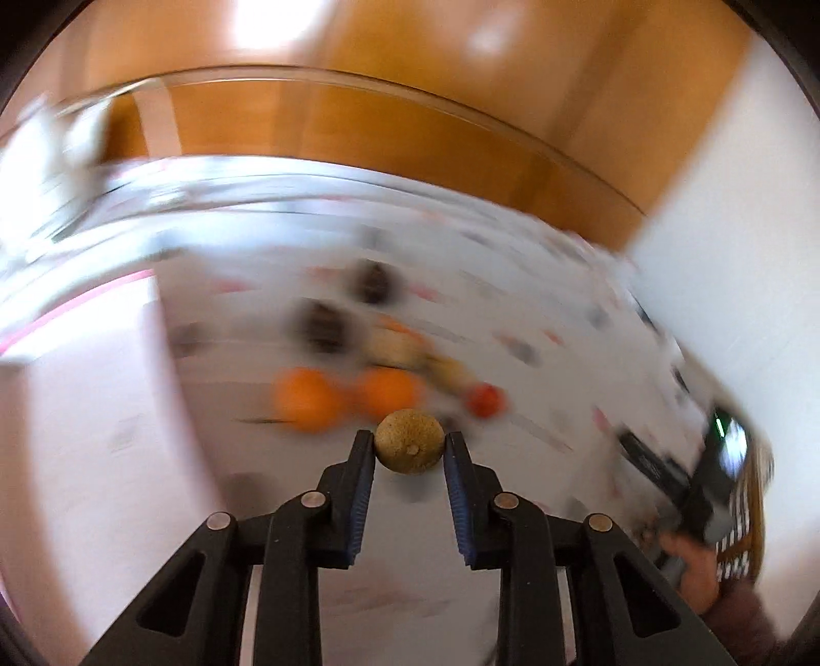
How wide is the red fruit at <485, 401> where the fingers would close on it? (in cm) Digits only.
3.2
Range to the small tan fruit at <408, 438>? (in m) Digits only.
0.113
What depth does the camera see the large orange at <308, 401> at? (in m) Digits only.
0.170
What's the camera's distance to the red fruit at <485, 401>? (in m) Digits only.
0.234
